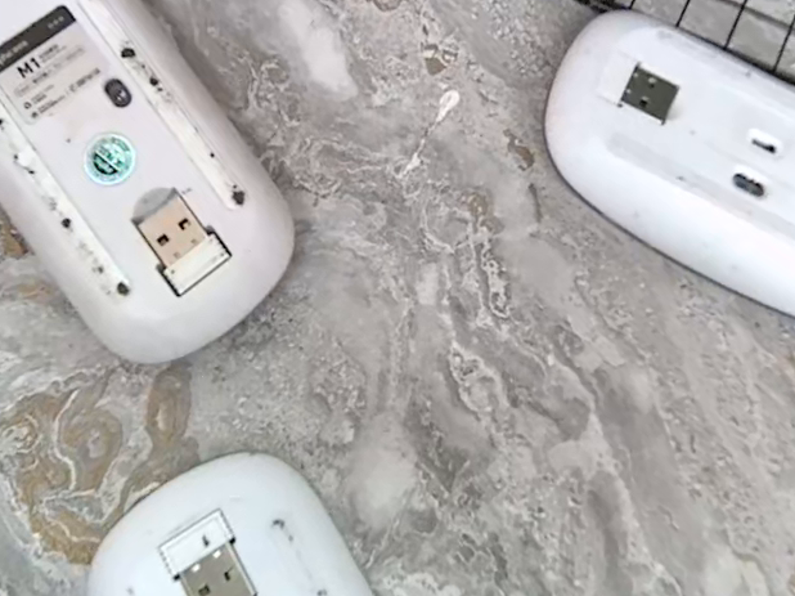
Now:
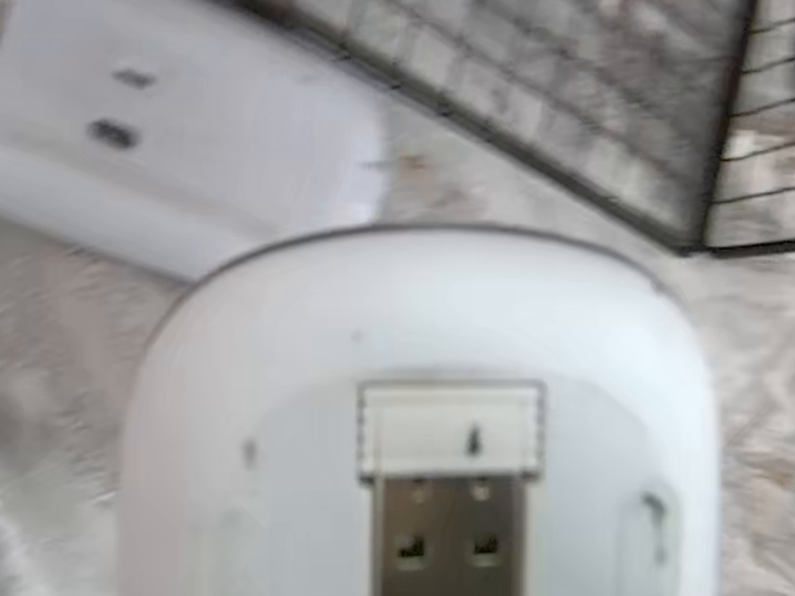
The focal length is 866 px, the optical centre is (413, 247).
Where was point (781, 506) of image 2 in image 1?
out of view
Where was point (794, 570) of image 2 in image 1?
out of view
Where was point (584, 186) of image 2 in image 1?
out of view
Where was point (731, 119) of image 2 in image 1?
out of view
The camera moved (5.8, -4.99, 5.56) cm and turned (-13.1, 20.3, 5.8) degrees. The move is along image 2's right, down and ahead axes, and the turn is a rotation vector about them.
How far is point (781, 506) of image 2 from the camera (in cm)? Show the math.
In image 1: out of view, so can't triangulate
Estimated depth ≈ 26.6 cm
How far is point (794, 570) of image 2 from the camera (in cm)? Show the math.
In image 1: out of view, so can't triangulate
Estimated depth ≈ 26.6 cm
